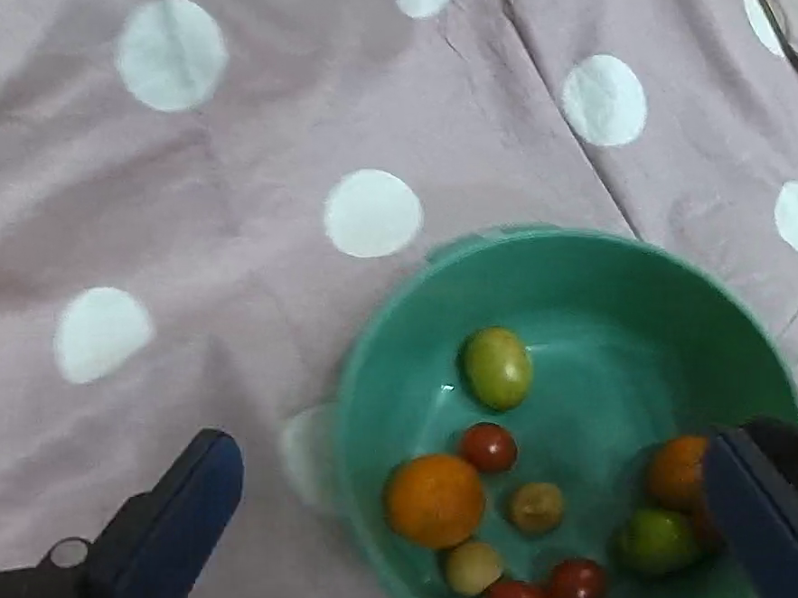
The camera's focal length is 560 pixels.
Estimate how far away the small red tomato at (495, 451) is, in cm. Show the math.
Physical size: about 2.9 cm
Edges: (467, 429), (512, 465)
Size in the image = sqrt((512 - 467)^2 + (465 - 429)^2) = 58 px
Distance = focal length * physical size / size in the image = 560 * 2.9 / 58 = 28.0 cm
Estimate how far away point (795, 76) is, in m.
0.413
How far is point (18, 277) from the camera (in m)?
0.252
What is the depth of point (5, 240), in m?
0.234
